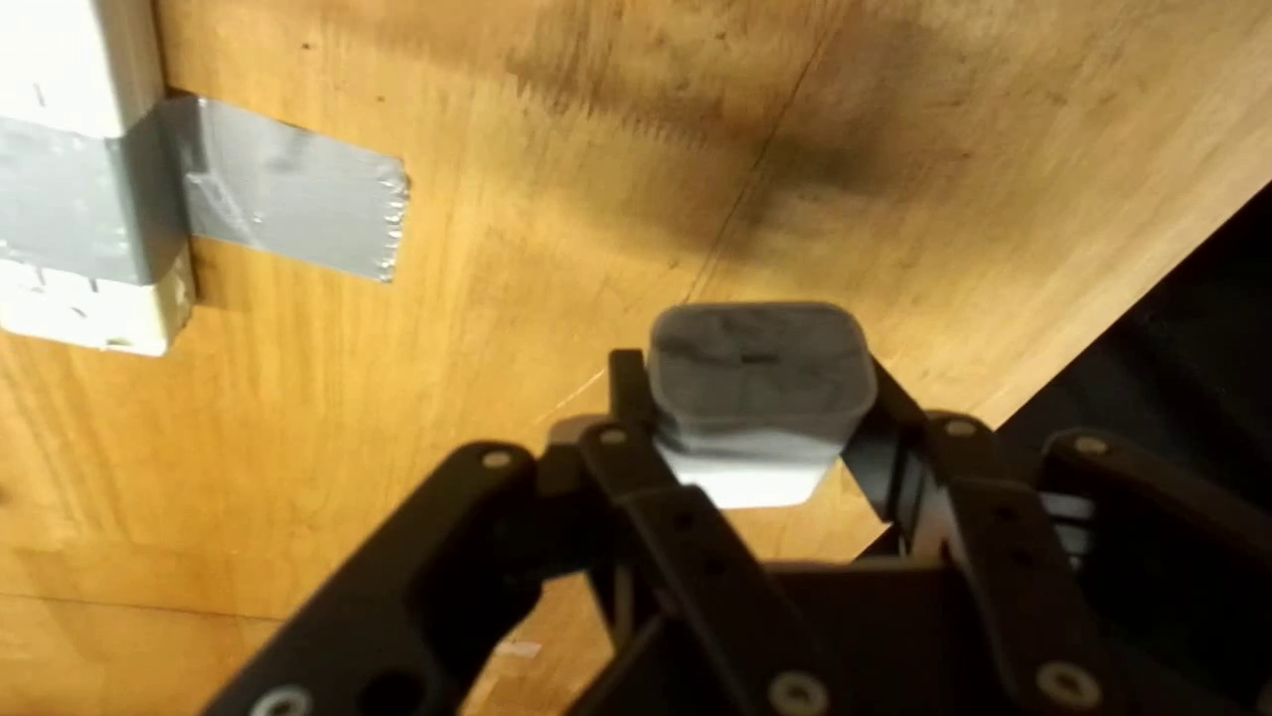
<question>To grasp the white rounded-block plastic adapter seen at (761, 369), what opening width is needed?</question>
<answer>4.2 centimeters</answer>
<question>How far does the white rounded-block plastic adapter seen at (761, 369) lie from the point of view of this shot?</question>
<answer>13.8 centimeters</answer>
